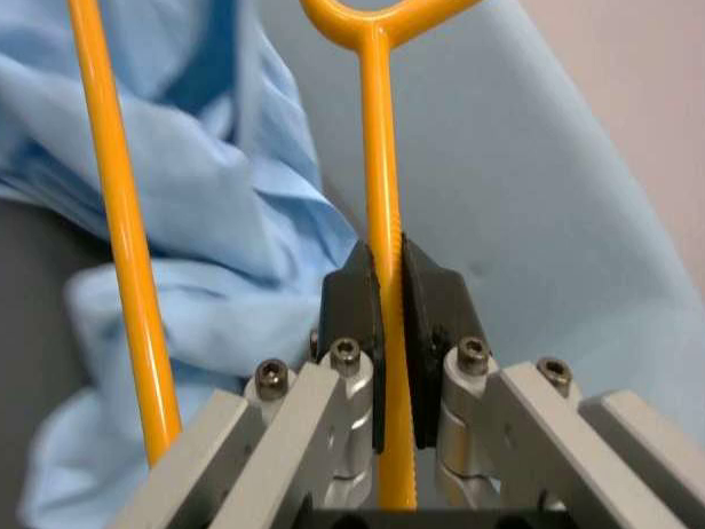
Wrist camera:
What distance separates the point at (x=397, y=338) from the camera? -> 12.7cm
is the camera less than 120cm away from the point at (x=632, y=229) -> yes
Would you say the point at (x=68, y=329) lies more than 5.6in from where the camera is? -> yes
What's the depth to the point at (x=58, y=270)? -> 28.4cm
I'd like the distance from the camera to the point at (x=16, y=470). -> 22.3cm
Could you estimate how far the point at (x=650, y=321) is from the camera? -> 55.2cm
